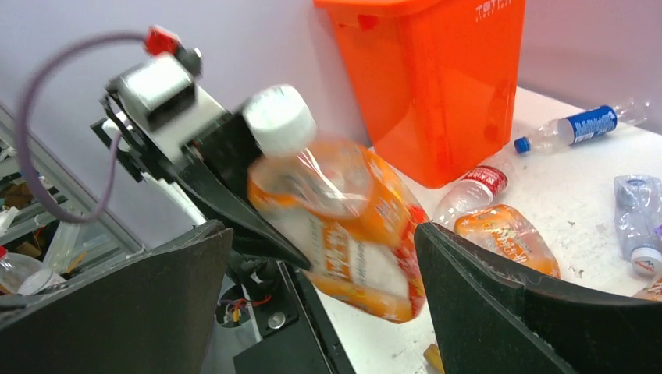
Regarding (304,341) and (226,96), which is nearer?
(304,341)

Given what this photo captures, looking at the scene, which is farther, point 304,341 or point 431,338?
point 304,341

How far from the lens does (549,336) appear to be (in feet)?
0.199

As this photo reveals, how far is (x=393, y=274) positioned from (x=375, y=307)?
0.040 metres

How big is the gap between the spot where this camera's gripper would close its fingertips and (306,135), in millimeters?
47

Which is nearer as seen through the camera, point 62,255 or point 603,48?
point 603,48

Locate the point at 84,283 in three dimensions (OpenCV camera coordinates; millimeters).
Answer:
(-57, 23, 78)

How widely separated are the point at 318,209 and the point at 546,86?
2.865 ft

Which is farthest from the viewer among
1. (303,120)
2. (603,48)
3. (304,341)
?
(603,48)

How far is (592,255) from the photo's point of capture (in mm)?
497

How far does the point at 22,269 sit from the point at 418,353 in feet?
2.365

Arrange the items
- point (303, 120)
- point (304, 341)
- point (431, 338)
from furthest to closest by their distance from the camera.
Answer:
1. point (304, 341)
2. point (431, 338)
3. point (303, 120)

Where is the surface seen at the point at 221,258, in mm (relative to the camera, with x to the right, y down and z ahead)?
(-44, 29, 138)

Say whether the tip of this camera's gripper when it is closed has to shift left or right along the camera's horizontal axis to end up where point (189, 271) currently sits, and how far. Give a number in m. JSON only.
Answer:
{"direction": "left", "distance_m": 0.041}

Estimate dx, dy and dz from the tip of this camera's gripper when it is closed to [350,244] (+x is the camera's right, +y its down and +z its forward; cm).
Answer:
(1.6, 1.6, 4.9)

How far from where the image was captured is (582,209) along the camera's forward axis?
21.98 inches

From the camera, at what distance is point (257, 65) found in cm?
70.1

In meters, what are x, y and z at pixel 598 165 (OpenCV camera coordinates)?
(0.496, -0.039, 0.615)

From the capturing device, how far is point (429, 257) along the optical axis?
0.130 meters

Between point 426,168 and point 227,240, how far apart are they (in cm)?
56.9

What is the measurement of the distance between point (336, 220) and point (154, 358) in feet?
0.364

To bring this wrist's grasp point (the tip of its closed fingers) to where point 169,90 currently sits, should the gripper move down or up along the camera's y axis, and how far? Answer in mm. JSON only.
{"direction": "up", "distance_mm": 78}

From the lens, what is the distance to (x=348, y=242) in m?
0.198

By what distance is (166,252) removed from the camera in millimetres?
101

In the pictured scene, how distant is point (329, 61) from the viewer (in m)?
0.756

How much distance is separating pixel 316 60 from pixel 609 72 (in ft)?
1.954

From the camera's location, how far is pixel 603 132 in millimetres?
643
